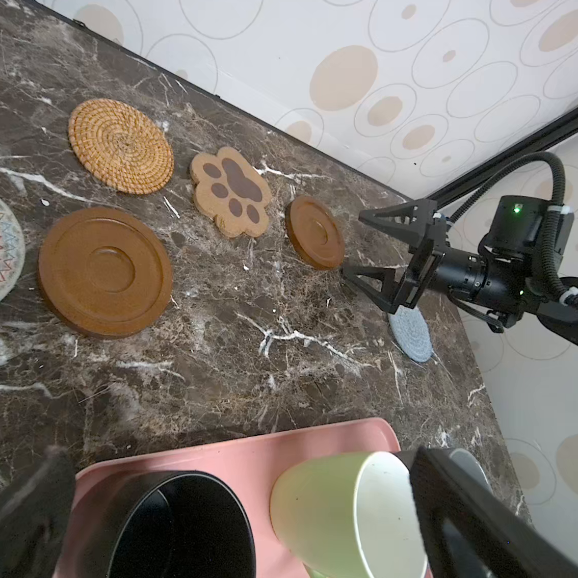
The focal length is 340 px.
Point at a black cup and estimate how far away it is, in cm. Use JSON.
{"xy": [167, 522], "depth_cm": 24.6}
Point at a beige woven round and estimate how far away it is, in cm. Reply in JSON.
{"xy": [120, 144], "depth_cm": 35.0}
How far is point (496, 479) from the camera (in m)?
0.55
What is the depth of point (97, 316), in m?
0.27
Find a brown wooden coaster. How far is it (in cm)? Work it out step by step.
Position in the image: (106, 269)
Edge pixels: (38, 272), (172, 272)
Apparent size = 172 - 38 = 134 px
Physical size: about 10.7 cm
Depth = focal length * physical size / apparent size = 340 * 10.7 / 134 = 27.1 cm
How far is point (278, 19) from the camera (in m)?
0.45
